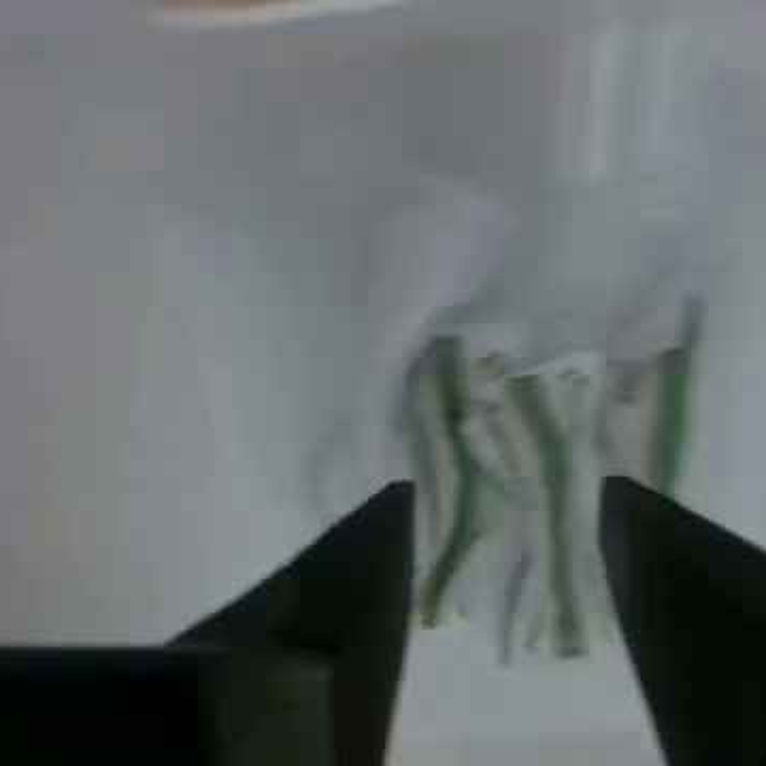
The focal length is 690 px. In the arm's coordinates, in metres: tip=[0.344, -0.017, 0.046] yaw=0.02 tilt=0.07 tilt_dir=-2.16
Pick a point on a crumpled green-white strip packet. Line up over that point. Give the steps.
Crumpled green-white strip packet: at (533, 458)
Where the gripper would land: (498, 398)
Offset right in the image ≈ 0.009 m
Offset up in the image ≈ -0.015 m
Image right, in the arm's axes = (cos(yaw), sin(yaw)) = (cos(0.02), sin(0.02)) = (1.000, 0.020)
Image up, in the arm's axes = (-sin(yaw), cos(yaw)) = (-0.020, 1.000)
Move = offset right × image right + offset up × image up = 0.009 × (1.000, 0.020) + (-0.015) × (-0.020, 1.000) = (0.009, -0.015) m
New position = tip + move = (0.344, -0.017) + (0.009, -0.015) = (0.353, -0.032) m
Length of the move = √(0.009² + (-0.015)²) = 0.017 m
Already lined up (within 0.02 m)? 0.017 < 0.02, so yes
